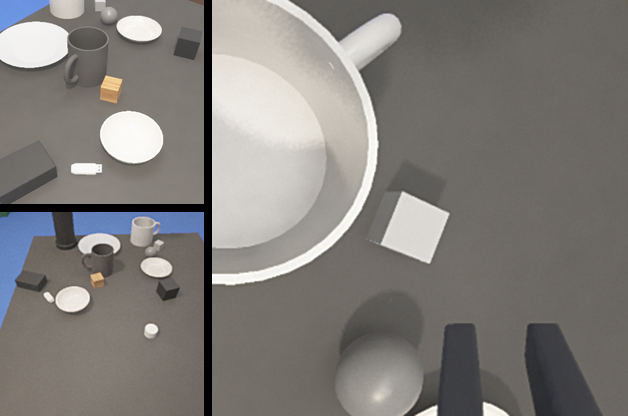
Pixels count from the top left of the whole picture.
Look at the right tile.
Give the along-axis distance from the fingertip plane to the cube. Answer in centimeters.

13.2 cm

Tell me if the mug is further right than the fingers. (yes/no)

No

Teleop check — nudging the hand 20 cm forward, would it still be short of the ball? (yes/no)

No

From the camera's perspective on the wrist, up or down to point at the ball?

Down

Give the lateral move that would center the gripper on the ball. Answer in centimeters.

4.2 cm to the left

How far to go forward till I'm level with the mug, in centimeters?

13.8 cm

